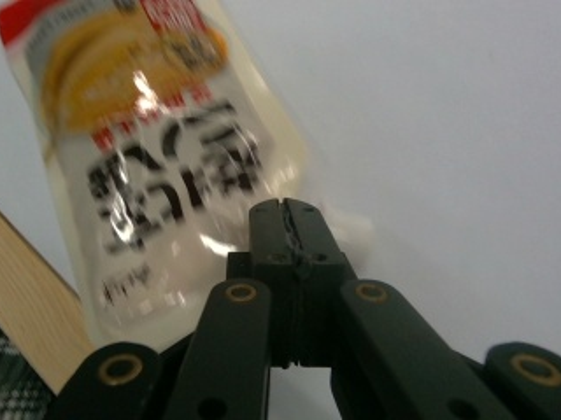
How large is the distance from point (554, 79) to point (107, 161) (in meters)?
0.178

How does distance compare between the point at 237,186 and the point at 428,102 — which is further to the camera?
the point at 428,102

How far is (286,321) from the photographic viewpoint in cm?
8.0

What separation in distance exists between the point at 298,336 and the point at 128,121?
0.101 m

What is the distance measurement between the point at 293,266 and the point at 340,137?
0.084 m

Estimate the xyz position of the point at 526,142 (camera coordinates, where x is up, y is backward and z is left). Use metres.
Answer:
(0.026, -0.152, -0.093)

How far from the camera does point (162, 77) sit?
0.457ft

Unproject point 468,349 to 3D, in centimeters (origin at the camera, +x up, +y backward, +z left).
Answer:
(-4.6, -13.2, -6.2)

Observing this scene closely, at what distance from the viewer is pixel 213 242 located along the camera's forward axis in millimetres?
121

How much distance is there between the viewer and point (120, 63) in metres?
0.139

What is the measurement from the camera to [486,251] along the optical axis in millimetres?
143

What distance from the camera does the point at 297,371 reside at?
129 mm

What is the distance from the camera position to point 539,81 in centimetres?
16.1

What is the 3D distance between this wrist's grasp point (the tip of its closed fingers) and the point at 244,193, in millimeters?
29

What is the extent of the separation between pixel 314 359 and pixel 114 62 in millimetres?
126

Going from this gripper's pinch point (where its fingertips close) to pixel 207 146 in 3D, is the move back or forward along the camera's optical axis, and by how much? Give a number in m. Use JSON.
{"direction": "forward", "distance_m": 0.026}

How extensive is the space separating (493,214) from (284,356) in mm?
103

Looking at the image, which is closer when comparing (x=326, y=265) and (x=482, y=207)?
(x=326, y=265)

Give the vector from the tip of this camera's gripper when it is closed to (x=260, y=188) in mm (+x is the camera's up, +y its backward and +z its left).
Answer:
(14, -24, 7)

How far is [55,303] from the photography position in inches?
5.26

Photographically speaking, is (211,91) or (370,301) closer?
(370,301)

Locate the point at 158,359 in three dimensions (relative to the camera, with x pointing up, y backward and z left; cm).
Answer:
(-2.2, -5.5, 1.8)

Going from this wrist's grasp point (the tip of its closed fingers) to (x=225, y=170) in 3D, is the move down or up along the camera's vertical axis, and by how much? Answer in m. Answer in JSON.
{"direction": "up", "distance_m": 0.021}

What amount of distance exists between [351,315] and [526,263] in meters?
0.105

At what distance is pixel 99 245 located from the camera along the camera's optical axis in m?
0.131
